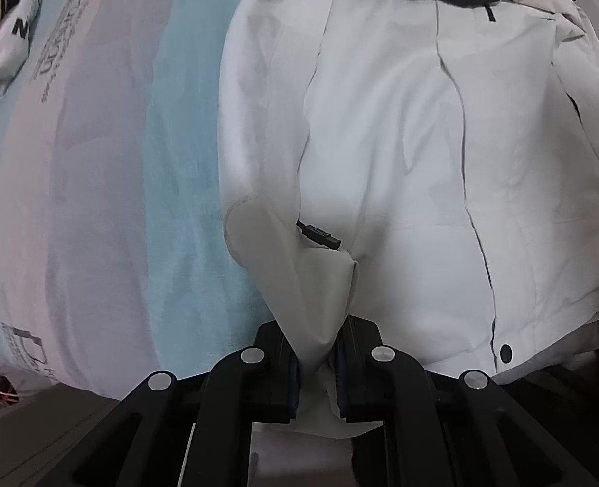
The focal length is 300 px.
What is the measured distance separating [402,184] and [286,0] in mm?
233

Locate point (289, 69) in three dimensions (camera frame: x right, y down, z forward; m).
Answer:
(-0.011, -0.155, 0.236)

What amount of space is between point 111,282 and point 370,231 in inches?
9.94

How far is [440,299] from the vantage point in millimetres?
226

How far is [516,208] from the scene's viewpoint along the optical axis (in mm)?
231

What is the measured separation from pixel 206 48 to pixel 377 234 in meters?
0.26

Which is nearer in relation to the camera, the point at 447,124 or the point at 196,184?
the point at 447,124

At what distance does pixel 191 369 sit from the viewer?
0.832 ft

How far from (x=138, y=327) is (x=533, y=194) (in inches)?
16.43

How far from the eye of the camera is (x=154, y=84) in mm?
261

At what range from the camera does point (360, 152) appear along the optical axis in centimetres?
23.6

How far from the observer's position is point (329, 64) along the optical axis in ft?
0.79

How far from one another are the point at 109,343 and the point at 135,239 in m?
0.12

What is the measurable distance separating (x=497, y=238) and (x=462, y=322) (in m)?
0.08

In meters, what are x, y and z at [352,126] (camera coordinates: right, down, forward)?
(0.045, -0.100, 0.238)

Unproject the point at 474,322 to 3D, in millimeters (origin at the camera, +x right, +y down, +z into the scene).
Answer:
(154, 72, 226)

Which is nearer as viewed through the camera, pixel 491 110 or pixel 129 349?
pixel 491 110

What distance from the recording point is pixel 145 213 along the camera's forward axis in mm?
258

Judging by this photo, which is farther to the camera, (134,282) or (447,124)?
(134,282)

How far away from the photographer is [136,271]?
0.844 ft

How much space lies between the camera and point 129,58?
26.4 centimetres
